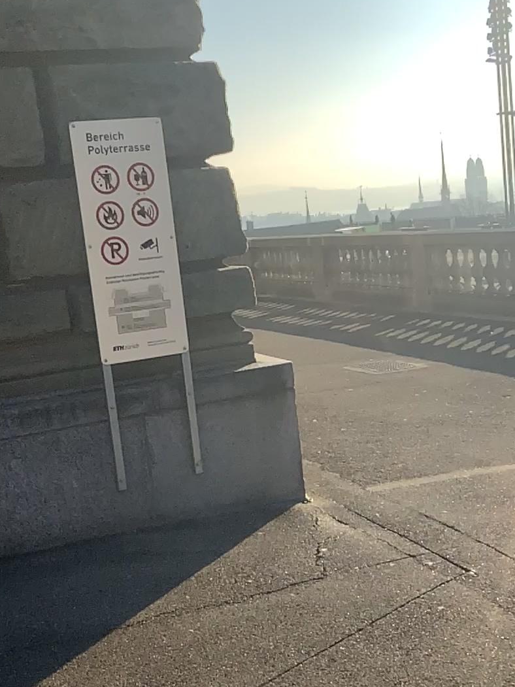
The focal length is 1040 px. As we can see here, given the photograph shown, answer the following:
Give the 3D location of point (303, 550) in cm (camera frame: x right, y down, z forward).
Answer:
(20, 91, 456)

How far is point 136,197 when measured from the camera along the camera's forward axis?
4.83m

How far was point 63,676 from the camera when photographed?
347cm

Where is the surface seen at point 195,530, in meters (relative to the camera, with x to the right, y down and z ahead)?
(-0.29, 0.88, 4.93)

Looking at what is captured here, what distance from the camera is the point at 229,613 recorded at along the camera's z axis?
3914 millimetres

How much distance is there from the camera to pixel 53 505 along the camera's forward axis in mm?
4867

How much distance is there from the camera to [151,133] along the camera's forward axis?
15.8ft

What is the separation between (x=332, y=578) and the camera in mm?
4193

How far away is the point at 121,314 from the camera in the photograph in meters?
4.88

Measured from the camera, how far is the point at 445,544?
4.53 meters

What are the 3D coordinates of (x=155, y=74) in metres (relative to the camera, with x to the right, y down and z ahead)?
(-0.48, -1.28, 4.97)

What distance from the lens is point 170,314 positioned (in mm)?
4899
